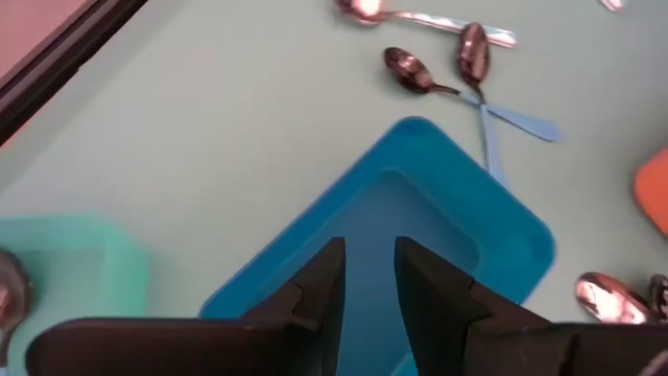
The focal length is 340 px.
<question>How far off are the gripper fingertips from the teal bin at x=72, y=260 (inches)? Roughly is fine.</question>
<answer>9 inches</answer>
